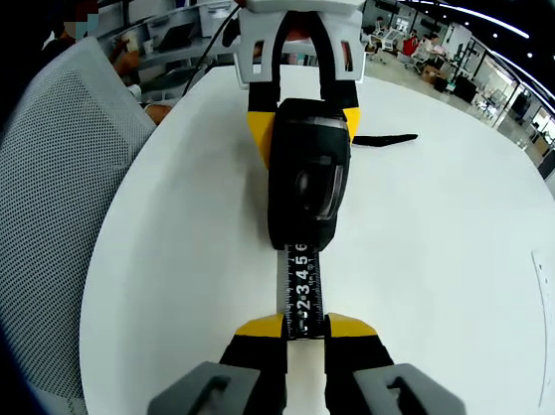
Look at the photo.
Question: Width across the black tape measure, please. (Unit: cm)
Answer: About 2.1 cm

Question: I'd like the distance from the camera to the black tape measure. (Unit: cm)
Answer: About 12.0 cm

